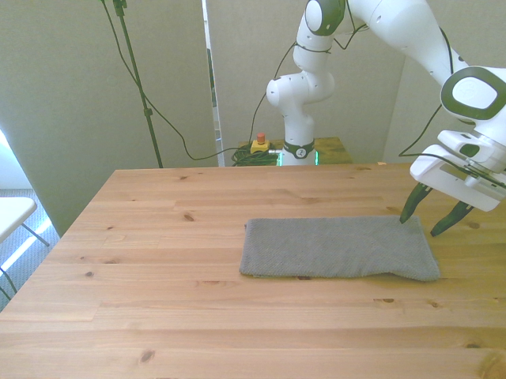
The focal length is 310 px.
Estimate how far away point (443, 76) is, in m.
0.680
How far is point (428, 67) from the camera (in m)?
0.697
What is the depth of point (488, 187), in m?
0.601
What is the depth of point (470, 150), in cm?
54.5
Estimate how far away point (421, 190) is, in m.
0.617
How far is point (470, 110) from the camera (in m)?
0.552
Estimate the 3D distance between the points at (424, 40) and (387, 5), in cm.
11.1
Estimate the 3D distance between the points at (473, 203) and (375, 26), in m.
0.426
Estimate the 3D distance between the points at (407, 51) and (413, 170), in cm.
28.5
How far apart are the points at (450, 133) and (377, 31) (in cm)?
28.1
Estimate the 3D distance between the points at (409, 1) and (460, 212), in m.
0.443
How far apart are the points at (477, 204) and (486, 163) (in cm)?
11.0
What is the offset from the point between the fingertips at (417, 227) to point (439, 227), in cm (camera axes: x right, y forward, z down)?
4.5, -0.3, 0.1
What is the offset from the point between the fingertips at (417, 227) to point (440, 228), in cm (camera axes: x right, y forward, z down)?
4.5, -0.8, 0.2
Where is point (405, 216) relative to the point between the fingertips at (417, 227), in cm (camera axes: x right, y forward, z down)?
-3.8, -2.5, -2.5
